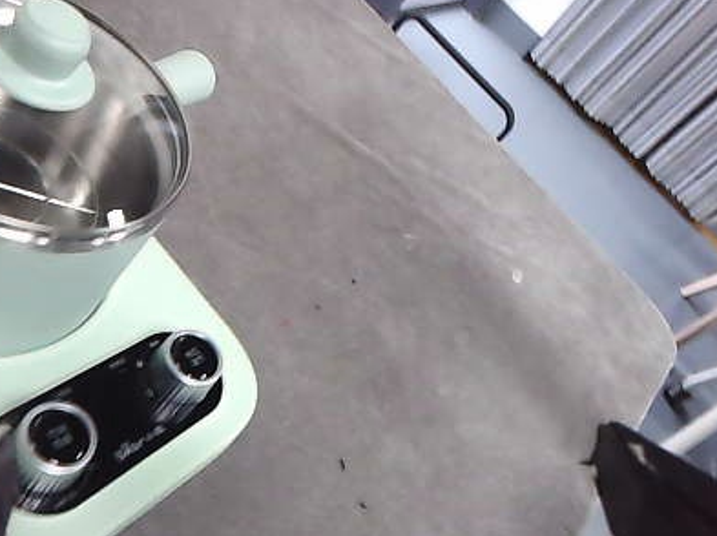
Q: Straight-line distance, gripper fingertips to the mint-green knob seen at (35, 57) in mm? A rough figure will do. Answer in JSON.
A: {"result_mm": 257}
